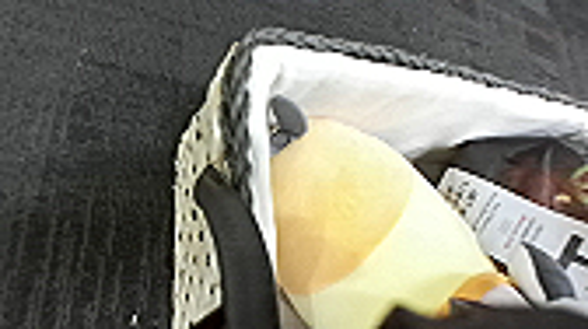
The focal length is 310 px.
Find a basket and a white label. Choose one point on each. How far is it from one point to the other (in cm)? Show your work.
Basket: at (470, 106), depth ≈ 24.2 cm
White label: at (509, 222), depth ≈ 28.7 cm
Gap in the image plane ≈ 11.4 cm
Depth gap = 28.7 - 24.2 = 4.5 cm
Straight-line distance = sqrt(gap in the image plane^2 + depth gap^2) = sqrt(11.4^2 + 4.5^2) = 12.3 cm
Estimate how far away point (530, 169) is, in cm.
29.2
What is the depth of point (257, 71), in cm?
14.8
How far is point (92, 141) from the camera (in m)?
0.261
